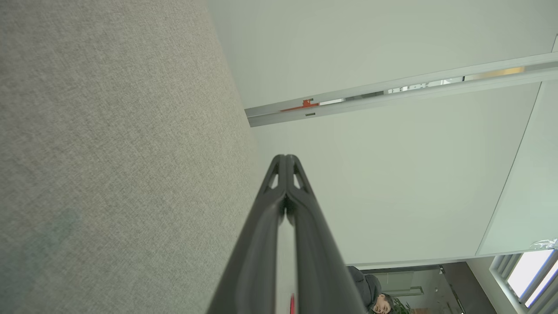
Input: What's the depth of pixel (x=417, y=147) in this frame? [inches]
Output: 30.3
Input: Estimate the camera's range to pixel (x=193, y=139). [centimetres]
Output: 24.2
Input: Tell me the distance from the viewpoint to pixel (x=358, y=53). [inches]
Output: 25.0
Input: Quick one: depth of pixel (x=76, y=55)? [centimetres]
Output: 13.6
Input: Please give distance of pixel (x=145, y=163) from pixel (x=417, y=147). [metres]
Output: 0.859
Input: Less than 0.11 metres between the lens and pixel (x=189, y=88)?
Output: nope
